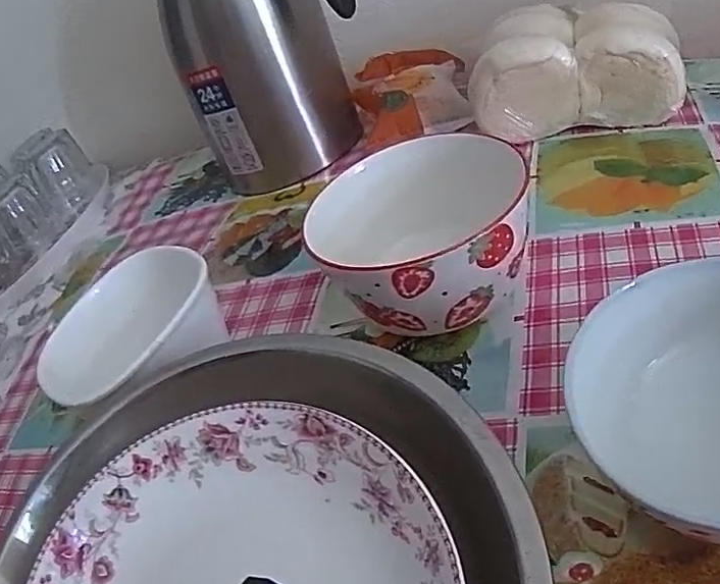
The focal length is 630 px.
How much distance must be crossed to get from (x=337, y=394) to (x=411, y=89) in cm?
30.9

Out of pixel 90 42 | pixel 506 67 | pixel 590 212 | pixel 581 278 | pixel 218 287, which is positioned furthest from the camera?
pixel 90 42

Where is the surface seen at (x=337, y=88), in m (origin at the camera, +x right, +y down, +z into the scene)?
(-0.026, -0.168, 0.504)

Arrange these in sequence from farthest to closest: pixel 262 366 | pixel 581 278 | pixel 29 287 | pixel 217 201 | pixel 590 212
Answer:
pixel 29 287
pixel 217 201
pixel 590 212
pixel 581 278
pixel 262 366

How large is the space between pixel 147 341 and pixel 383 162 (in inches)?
7.36

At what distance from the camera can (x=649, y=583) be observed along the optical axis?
0.596ft

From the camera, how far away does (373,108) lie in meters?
0.494

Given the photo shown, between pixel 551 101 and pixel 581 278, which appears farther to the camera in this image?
pixel 551 101

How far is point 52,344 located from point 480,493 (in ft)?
0.924

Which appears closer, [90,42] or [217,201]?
[217,201]

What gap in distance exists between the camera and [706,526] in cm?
14.0

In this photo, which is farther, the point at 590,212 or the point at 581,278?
the point at 590,212

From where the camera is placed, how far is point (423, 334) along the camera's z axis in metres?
0.307

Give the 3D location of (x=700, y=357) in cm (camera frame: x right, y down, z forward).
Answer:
(12.7, 2.2, 21.0)

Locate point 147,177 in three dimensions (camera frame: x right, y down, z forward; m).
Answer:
(-0.237, -0.128, 0.655)

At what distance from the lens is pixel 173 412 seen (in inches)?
10.10

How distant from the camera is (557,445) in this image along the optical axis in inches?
9.39

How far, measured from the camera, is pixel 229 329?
1.279ft

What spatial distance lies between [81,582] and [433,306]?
196 millimetres

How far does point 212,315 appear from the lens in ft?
1.070

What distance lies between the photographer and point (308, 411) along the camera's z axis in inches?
8.82

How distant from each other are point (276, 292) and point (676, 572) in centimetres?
28.7

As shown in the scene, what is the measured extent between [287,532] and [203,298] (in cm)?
13.8
